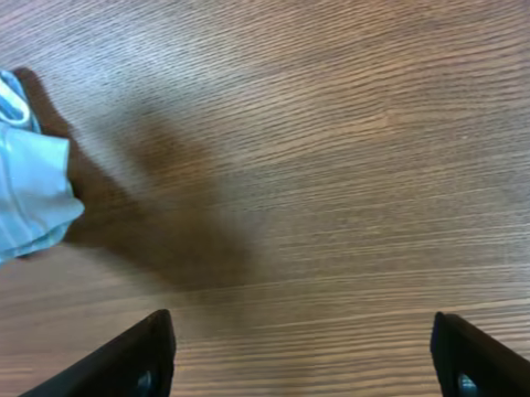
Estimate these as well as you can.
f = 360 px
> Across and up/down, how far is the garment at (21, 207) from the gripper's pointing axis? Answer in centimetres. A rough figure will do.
Left 20 centimetres, down 4 centimetres.
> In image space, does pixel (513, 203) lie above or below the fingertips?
Above.
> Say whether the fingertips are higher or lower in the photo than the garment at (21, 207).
Lower.
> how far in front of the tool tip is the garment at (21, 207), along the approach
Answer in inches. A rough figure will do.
6 inches.
